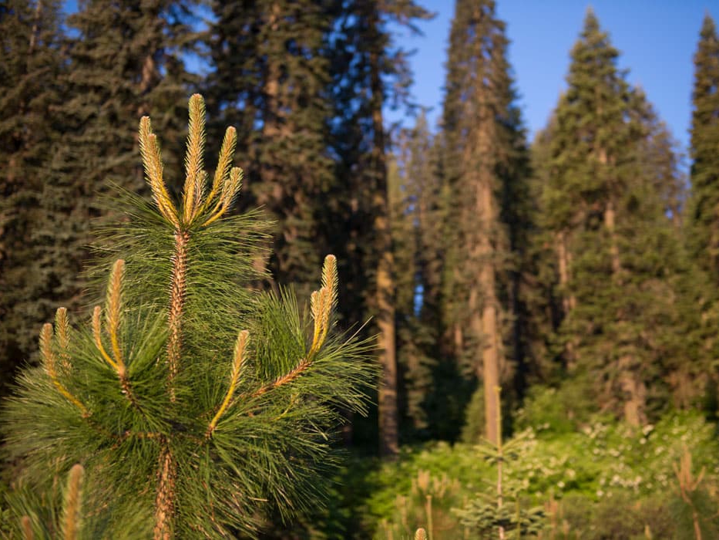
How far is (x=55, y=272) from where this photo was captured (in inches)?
454

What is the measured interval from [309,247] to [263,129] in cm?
323

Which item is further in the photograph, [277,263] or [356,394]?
[277,263]

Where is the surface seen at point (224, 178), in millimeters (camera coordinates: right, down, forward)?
(-643, -436, 2815)

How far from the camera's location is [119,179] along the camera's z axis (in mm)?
11308

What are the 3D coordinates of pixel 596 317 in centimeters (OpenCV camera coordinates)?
(850, 170, 2118)

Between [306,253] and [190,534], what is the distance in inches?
498

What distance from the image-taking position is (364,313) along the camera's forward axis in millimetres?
18234

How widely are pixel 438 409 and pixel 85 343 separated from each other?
23211mm

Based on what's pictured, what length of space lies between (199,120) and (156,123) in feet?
35.6

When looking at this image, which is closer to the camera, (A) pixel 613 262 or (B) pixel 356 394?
(B) pixel 356 394

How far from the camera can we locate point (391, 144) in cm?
1847

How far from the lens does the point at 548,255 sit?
32.2 meters

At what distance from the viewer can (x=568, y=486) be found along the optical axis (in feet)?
50.9

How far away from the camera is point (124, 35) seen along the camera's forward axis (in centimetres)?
1342

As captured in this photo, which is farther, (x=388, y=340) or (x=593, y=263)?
(x=593, y=263)

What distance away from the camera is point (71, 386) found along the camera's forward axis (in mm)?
2323

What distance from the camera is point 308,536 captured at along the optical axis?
10.1 m

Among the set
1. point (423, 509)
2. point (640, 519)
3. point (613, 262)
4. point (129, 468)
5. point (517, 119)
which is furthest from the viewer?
point (517, 119)

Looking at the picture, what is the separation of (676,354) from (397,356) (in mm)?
11574

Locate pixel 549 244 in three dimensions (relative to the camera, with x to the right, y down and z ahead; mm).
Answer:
(9814, -1297, 30541)

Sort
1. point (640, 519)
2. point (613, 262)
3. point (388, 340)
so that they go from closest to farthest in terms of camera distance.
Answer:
point (640, 519)
point (388, 340)
point (613, 262)

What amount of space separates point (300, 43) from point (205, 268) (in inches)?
568
